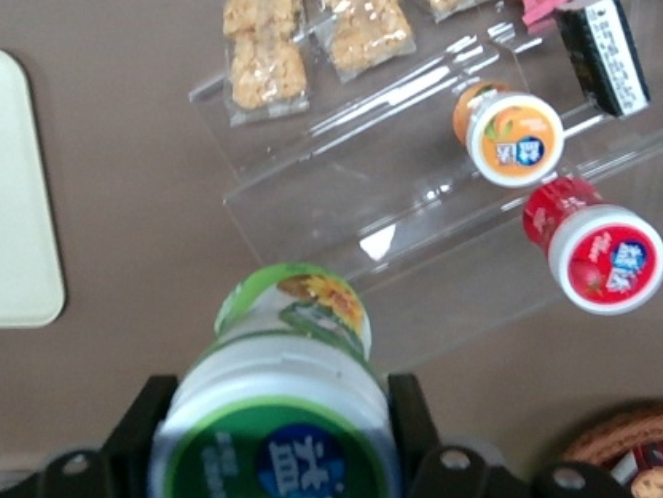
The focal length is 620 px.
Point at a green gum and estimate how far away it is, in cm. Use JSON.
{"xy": [274, 441], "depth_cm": 12.4}
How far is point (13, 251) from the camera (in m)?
0.582
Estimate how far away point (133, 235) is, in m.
0.574
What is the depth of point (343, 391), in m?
0.126
